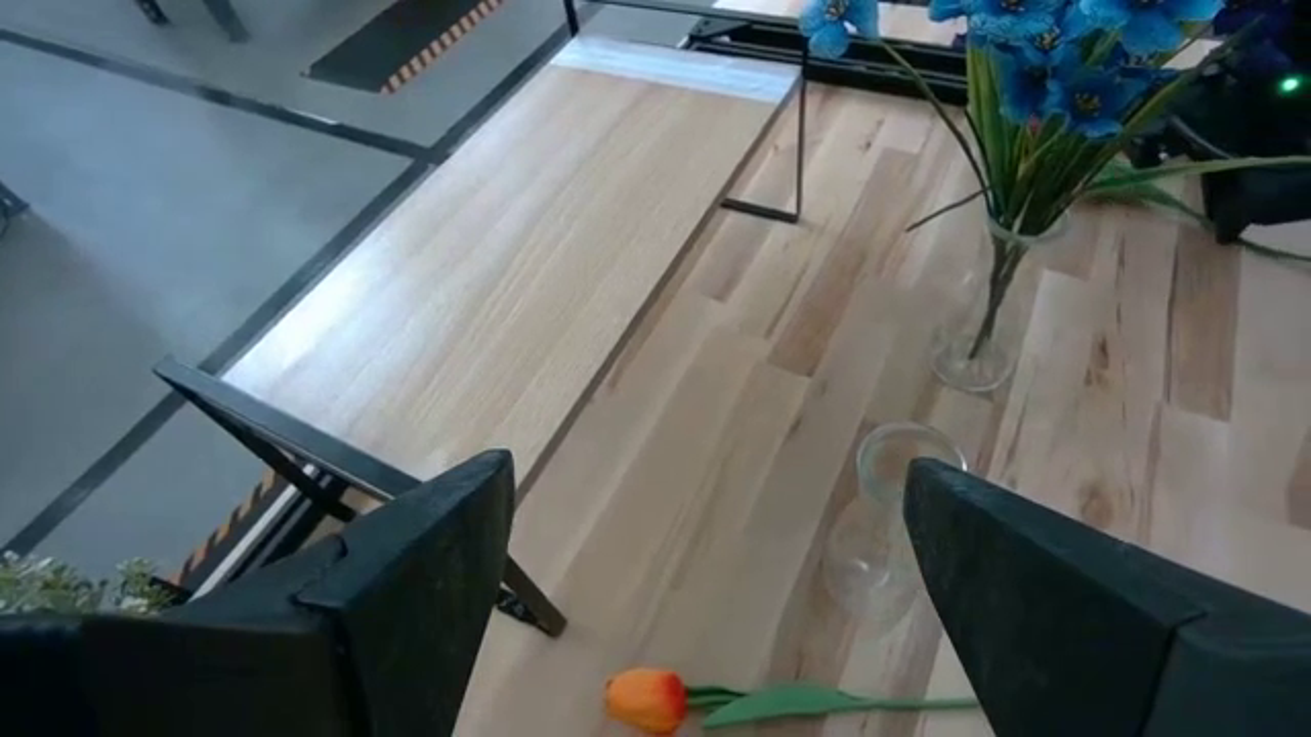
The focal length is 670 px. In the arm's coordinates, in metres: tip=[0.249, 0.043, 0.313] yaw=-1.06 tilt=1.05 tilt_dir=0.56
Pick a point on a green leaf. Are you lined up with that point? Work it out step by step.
Green leaf: at (793, 699)
Going straight down, the gripper lands: below the image
Offset right in the image ≈ 0.034 m
Offset up in the image ≈ 0.043 m
Image right, in the arm's axes = (cos(yaw), sin(yaw)) = (cos(-1.06), sin(-1.06)) = (0.489, -0.872)
Image up, in the arm's axes = (-sin(yaw), cos(yaw)) = (0.872, 0.489)
Move = offset right · image right + offset up · image up = 0.034 · (0.489, -0.872) + 0.043 · (0.872, 0.489) = (0.054, -0.009) m
Goal = tip + move = (0.249, 0.043) + (0.054, -0.009) = (0.303, 0.034) m
Length of the move = √(0.054² + (-0.009)²) = 0.055 m
Lined up (within 0.02 m)? 0.055 ≥ 0.02, so no
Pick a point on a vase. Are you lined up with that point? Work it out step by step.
Vase: at (871, 572)
Going straight down, the gripper lands: below the image
Offset right in the image ≈ 0.091 m
Offset up in the image ≈ 0.115 m
Image right, in the arm's axes = (cos(yaw), sin(yaw)) = (cos(-1.06), sin(-1.06)) = (0.489, -0.872)
Image up, in the arm's axes = (-sin(yaw), cos(yaw)) = (0.872, 0.489)
Move = offset right · image right + offset up · image up = 0.091 · (0.489, -0.872) + 0.115 · (0.872, 0.489) = (0.145, -0.023) m
Goal = tip + move = (0.249, 0.043) + (0.145, -0.023) = (0.394, 0.020) m
Length of the move = √(0.145² + (-0.023)²) = 0.147 m
Lined up (within 0.02 m)? 0.147 ≥ 0.02, so no
